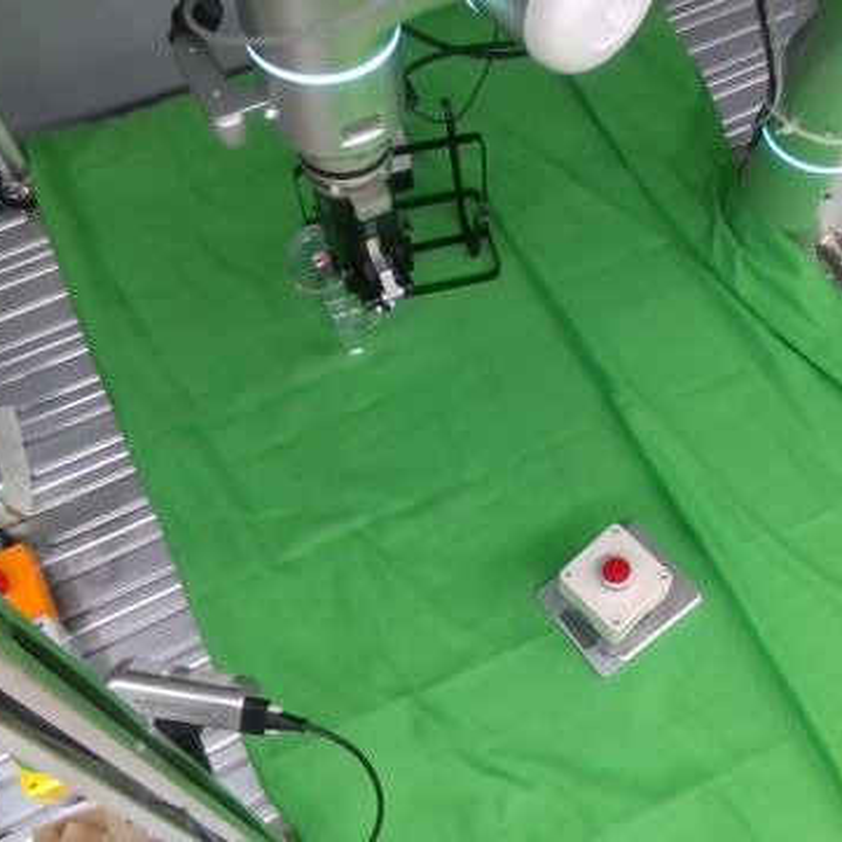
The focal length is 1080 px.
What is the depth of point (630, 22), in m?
0.65
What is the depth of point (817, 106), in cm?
100.9
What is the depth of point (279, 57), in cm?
66.7
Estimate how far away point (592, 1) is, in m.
0.61
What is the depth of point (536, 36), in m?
0.63
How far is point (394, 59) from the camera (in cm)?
71.9
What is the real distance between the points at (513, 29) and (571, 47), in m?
0.04
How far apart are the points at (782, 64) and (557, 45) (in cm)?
46.9
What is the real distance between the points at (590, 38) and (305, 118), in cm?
20.0
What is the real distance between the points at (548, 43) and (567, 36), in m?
0.01
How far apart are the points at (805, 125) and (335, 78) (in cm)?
52.3
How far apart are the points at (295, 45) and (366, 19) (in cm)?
4.5
